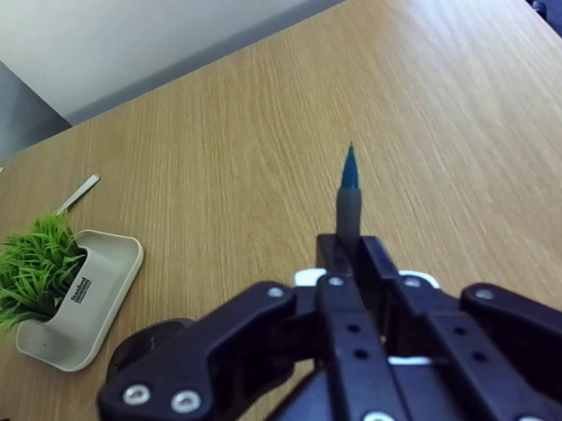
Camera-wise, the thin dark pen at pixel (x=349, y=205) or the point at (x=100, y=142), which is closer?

The thin dark pen at pixel (x=349, y=205).

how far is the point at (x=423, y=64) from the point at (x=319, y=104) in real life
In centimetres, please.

10.9 centimeters.

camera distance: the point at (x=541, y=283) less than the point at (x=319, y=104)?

Yes.

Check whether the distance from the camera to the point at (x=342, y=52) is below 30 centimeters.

No.

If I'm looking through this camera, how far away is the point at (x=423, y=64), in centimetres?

42.9 centimeters.

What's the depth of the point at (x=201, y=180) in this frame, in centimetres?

46.1 centimeters.

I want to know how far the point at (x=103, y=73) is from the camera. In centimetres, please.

77.1 centimeters.

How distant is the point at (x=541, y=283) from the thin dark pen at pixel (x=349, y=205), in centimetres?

20.1 centimeters.

